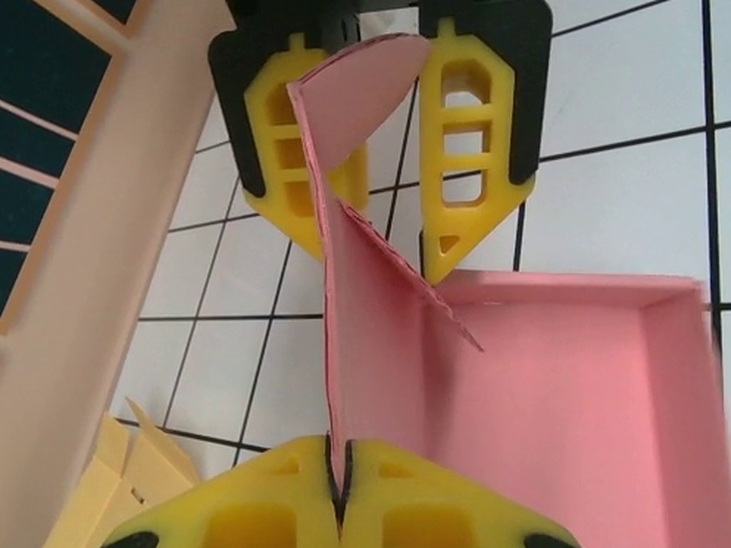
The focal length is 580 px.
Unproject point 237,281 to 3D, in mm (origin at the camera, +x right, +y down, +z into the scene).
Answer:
(-113, 6, 507)

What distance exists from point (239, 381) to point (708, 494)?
0.324 meters

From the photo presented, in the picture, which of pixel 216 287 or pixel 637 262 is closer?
pixel 637 262

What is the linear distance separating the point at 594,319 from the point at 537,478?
0.072 m

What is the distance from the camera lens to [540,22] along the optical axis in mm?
115

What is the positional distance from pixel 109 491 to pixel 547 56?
0.497 meters

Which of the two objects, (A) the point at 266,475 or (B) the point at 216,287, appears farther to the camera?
(B) the point at 216,287

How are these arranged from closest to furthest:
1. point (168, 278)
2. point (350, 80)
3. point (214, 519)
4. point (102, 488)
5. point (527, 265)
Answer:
point (214, 519), point (350, 80), point (527, 265), point (102, 488), point (168, 278)

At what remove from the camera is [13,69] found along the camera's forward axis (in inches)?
21.10

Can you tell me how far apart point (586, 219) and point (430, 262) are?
21.7 cm

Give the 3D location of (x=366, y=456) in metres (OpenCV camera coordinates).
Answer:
(0.000, 0.026, 0.084)

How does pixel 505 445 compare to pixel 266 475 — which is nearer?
pixel 266 475

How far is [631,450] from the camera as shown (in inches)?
9.74

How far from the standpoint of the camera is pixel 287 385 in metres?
0.422

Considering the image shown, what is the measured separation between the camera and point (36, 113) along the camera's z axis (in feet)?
1.807

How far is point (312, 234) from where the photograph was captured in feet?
0.477

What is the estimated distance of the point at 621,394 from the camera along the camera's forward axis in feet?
0.829

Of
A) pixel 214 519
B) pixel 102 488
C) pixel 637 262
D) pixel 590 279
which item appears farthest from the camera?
pixel 102 488

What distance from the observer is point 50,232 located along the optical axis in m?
0.556

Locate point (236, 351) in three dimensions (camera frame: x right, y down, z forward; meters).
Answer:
(-0.106, 0.063, 0.471)

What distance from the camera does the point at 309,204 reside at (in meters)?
0.149

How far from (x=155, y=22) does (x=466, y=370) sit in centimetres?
60.6

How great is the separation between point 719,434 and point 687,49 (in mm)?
225
